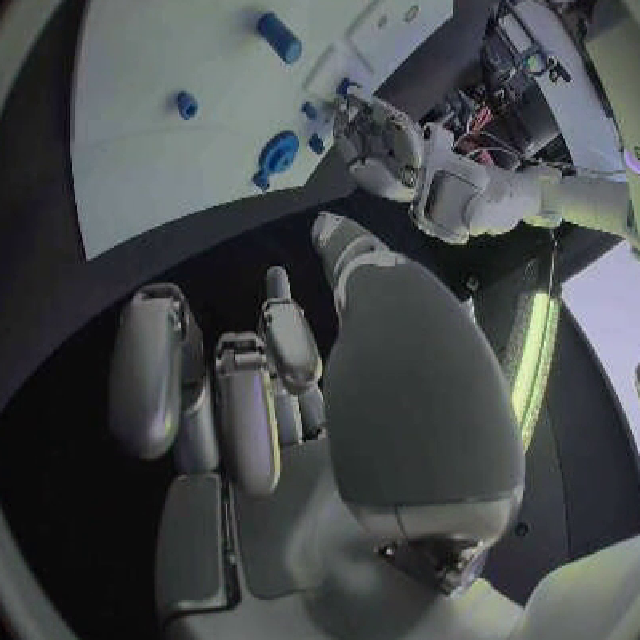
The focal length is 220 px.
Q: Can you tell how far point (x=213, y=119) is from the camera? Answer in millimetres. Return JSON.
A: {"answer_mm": 148}
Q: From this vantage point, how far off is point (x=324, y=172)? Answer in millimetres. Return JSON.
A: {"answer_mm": 444}
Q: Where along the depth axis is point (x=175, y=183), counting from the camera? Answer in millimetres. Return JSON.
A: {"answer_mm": 175}
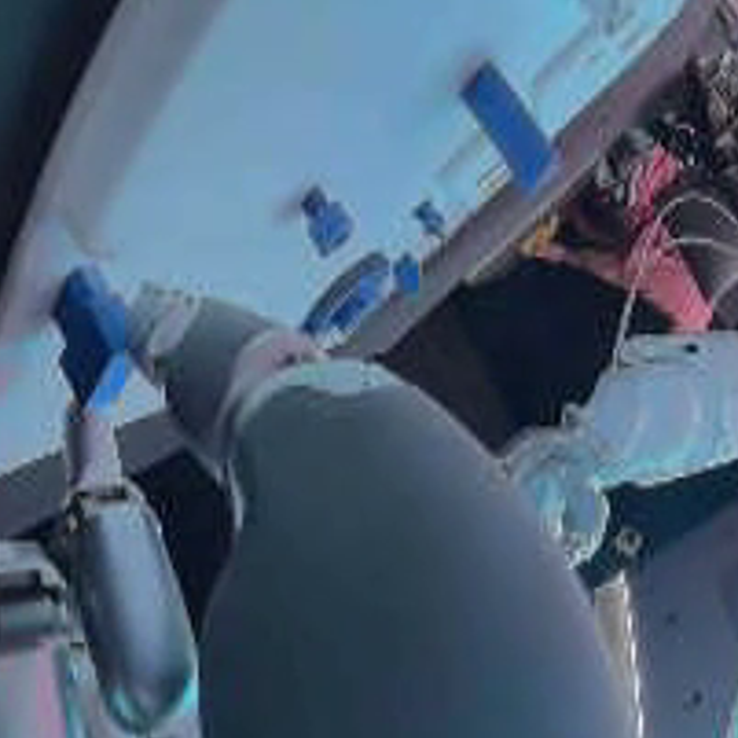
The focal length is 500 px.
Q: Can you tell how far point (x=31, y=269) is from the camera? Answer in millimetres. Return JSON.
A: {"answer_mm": 100}
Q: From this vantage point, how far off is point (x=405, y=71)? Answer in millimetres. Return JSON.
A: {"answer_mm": 136}
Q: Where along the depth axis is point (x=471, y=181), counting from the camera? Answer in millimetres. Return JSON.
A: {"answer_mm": 307}
